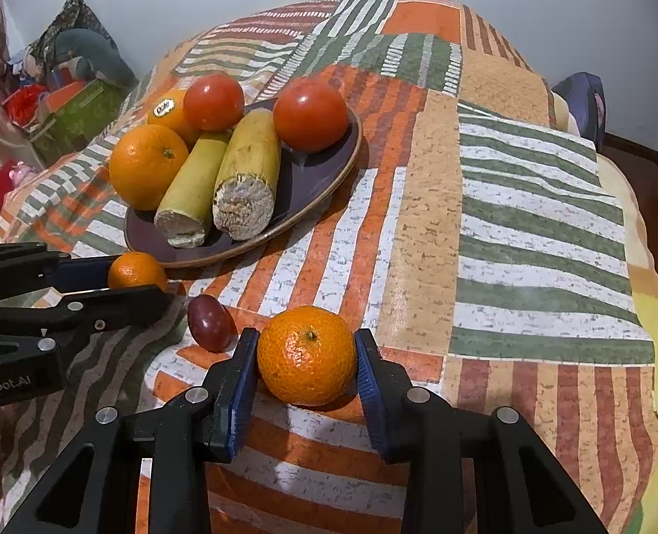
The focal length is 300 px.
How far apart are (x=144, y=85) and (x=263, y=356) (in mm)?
597

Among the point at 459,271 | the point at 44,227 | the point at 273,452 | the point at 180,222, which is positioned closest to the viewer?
the point at 273,452

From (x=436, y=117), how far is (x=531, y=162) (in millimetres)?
80

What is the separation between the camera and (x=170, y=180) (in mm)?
190

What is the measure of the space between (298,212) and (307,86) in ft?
0.307

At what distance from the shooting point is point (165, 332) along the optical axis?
142 mm

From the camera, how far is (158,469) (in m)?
0.047

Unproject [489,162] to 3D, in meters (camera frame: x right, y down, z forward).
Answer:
(0.107, -0.068, 0.172)

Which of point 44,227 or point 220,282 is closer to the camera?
point 220,282

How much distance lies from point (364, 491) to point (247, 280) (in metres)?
0.112

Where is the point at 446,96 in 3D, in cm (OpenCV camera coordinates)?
(12.9, -18.1, 27.2)

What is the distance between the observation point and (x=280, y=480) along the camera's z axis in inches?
3.41

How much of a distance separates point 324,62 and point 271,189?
262mm

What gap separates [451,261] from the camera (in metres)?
0.139

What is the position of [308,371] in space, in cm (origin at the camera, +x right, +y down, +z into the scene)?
(-0.6, 3.4, 9.4)

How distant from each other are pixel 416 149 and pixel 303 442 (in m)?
0.181

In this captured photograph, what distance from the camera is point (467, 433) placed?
0.065 metres

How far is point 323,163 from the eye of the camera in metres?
0.179

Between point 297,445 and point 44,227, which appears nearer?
point 297,445

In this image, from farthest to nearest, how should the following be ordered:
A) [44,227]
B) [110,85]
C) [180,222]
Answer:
[110,85] → [44,227] → [180,222]

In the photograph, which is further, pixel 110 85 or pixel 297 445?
pixel 110 85

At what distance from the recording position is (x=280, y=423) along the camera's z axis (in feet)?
0.339

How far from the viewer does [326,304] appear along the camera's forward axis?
0.460 feet
